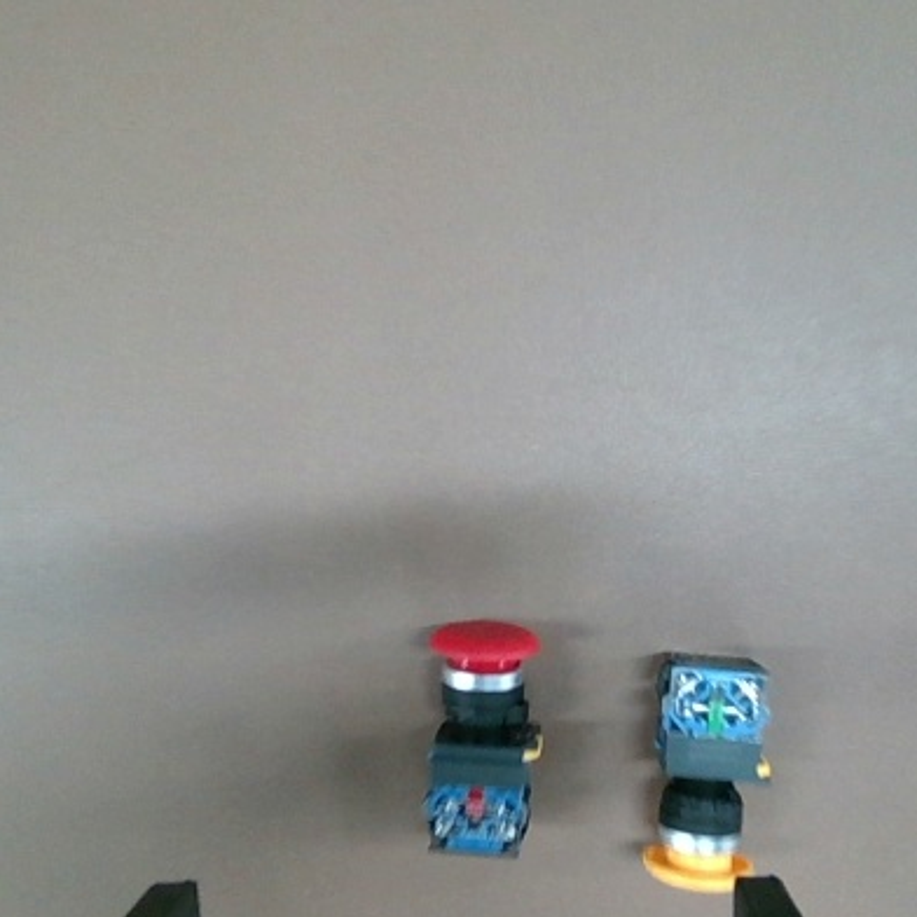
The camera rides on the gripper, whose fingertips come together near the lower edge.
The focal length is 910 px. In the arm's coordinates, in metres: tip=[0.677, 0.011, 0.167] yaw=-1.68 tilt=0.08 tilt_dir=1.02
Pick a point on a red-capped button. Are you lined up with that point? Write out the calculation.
Red-capped button: pixel (478, 644)
Spot straight below the gripper: (525, 699)
Error right in the image: about -0.015 m
Error up in the image: about 0.020 m
Image right, in the arm's axes = (cos(yaw), sin(yaw)) = (cos(-1.68), sin(-1.68)) = (-0.109, -0.994)
Image up, in the arm's axes = (-sin(yaw), cos(yaw)) = (0.994, -0.109)
Move = error right * image right + error up * image up = -0.015 * (-0.109, -0.994) + 0.020 * (0.994, -0.109) = (0.022, 0.013) m
Target = tip + move = (0.677, 0.011) + (0.022, 0.013) = (0.699, 0.024) m
Distance to move = sqrt(0.022^2 + 0.013^2) = 0.026 m
Lined up (within 0.02 m)? 0.026 >= 0.02, so no
